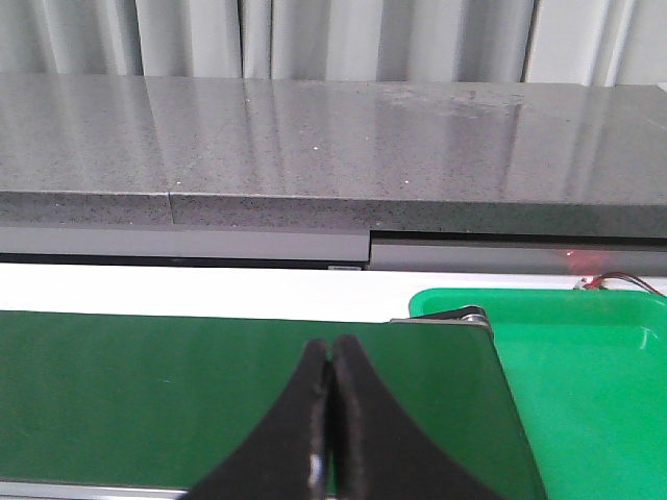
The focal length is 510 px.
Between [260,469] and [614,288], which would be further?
[614,288]

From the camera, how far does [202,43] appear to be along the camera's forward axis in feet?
3.603

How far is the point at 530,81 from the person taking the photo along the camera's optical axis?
1109mm

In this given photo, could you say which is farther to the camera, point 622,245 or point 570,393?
point 622,245

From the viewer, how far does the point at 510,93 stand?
3.327ft

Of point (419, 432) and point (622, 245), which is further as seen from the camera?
point (622, 245)

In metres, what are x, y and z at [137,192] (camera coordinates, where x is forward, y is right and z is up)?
(0.565, -0.212, 0.050)

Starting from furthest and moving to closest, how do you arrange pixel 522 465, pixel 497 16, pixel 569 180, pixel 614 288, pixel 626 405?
pixel 497 16
pixel 569 180
pixel 614 288
pixel 626 405
pixel 522 465

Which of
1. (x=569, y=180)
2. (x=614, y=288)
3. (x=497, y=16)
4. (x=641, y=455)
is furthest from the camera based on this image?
(x=497, y=16)

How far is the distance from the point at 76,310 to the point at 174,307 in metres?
0.099

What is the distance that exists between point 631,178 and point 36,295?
0.692 m

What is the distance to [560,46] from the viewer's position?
1070mm

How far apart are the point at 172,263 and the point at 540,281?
43.1 cm

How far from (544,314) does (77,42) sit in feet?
3.585

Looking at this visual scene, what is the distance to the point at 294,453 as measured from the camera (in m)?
0.069

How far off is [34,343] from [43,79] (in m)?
0.865

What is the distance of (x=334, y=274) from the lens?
597 mm

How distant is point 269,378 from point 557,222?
0.378 metres

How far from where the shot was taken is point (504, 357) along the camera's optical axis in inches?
18.67

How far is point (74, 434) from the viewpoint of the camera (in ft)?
1.015

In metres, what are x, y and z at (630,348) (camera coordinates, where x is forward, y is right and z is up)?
(0.490, 0.284, -0.105)

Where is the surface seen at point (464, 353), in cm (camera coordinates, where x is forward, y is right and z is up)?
(37.3, 9.7, -8.4)

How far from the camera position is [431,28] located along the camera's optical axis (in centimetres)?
109.3
